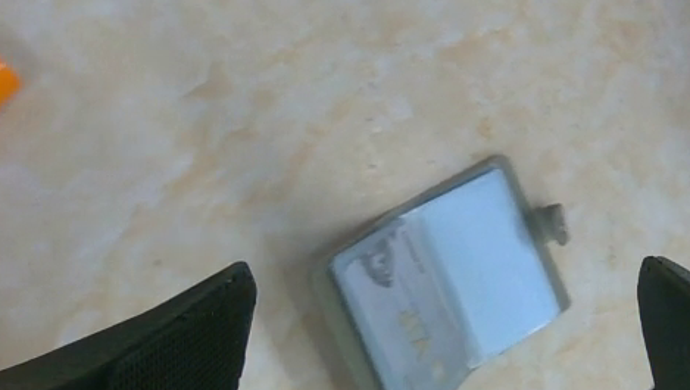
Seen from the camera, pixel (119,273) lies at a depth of 31.1 centimetres.
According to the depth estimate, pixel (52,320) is 30.2 centimetres from the camera.
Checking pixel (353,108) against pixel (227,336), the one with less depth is pixel (227,336).
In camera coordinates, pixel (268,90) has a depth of 33.7 centimetres.
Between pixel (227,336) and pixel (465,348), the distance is 23.9 centimetres.
